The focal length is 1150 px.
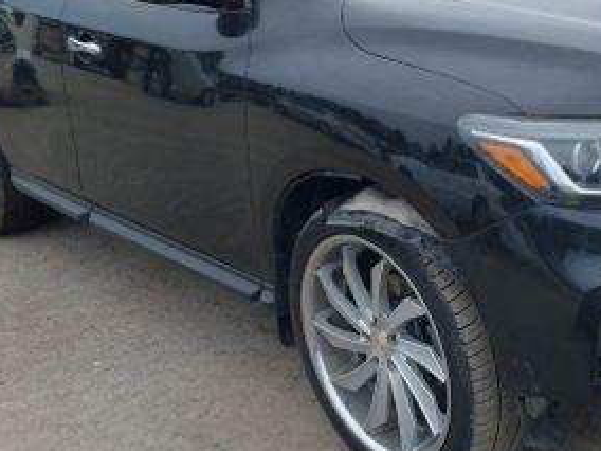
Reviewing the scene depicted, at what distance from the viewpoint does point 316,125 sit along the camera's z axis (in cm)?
311

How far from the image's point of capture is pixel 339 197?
323 cm

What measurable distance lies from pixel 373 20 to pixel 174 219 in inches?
47.4

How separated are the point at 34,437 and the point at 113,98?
116 cm

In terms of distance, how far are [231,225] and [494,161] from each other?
123 centimetres

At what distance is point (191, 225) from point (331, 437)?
33.9 inches

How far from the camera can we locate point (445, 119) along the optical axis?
2.74 meters

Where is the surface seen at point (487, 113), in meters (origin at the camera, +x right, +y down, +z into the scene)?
(0.44, -0.26, 2.67)

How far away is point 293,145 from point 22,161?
2.22 meters

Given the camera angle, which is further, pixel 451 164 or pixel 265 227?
pixel 265 227

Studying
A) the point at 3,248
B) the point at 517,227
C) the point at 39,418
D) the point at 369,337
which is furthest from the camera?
the point at 3,248

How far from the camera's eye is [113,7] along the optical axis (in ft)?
13.3

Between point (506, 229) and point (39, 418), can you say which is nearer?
point (506, 229)

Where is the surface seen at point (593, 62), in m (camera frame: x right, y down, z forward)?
(0.69, -0.39, 2.65)

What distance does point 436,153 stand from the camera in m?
2.75

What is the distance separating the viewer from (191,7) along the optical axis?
3.65m

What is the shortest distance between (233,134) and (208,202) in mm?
352

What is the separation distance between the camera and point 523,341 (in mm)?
2671

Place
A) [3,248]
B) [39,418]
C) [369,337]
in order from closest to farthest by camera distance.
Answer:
[369,337] → [39,418] → [3,248]

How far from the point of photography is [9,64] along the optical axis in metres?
4.85

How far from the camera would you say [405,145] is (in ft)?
9.26

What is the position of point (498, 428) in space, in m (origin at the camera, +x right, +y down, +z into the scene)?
(0.50, 0.51, 2.90)

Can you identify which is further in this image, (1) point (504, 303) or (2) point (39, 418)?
(2) point (39, 418)
